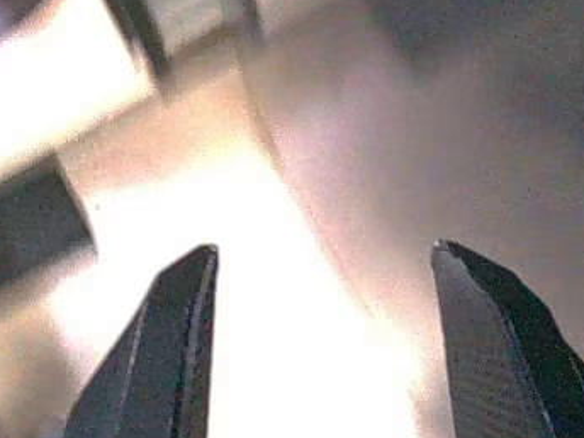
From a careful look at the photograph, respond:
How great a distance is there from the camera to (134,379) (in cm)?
7.9

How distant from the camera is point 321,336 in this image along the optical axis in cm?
75.1

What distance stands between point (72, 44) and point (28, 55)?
62 mm

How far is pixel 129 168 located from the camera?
2.760ft

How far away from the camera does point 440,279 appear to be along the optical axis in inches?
4.56

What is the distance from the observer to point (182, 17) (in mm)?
784

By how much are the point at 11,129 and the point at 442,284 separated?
81.8 cm

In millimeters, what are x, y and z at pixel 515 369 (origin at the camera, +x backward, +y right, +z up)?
(-83, 26, -17)

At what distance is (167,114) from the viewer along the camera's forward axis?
870 millimetres

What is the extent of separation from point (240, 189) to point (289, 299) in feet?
0.492

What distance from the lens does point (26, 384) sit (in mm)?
748

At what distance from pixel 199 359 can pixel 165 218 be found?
0.742 m

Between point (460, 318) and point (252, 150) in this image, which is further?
point (252, 150)

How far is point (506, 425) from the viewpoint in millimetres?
83

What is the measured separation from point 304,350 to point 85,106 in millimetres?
406

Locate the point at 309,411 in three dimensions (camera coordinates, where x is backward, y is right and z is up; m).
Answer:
(-0.731, 0.018, -0.199)

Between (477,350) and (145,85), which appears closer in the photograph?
(477,350)

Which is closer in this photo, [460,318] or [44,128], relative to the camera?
[460,318]

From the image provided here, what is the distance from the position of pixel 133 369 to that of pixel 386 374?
669 mm

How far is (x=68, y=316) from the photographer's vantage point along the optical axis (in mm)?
775

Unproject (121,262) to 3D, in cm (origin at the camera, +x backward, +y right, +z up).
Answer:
(-79.5, -19.8, -5.0)
